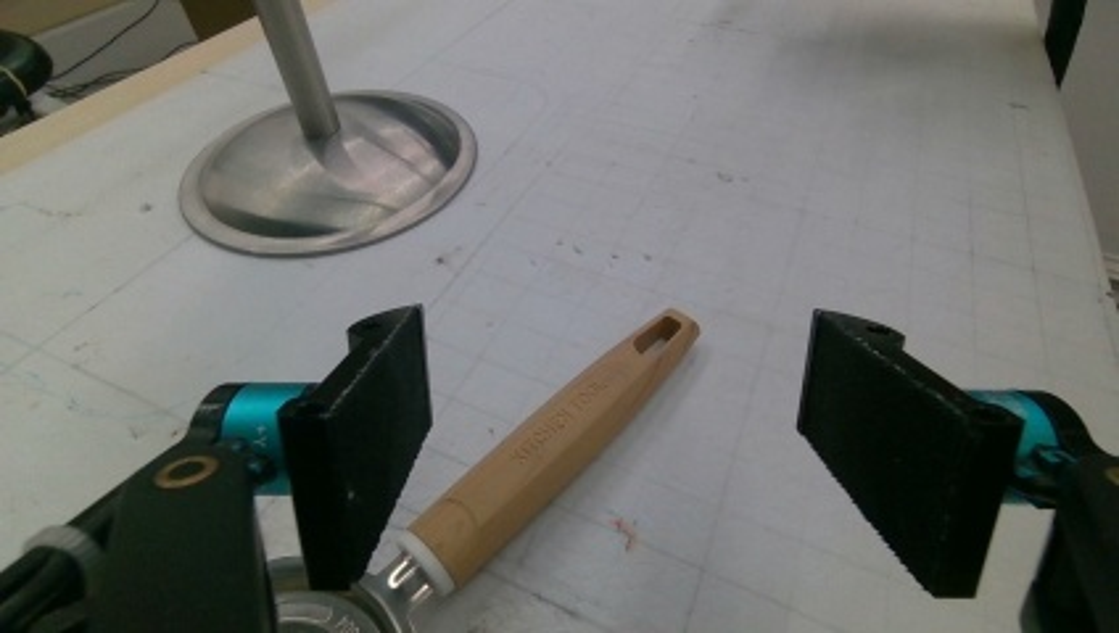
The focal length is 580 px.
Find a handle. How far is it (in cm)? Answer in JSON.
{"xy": [568, 428], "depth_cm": 17.1}
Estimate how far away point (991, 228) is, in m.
0.26
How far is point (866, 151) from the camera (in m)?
0.30
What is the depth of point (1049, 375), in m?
0.20
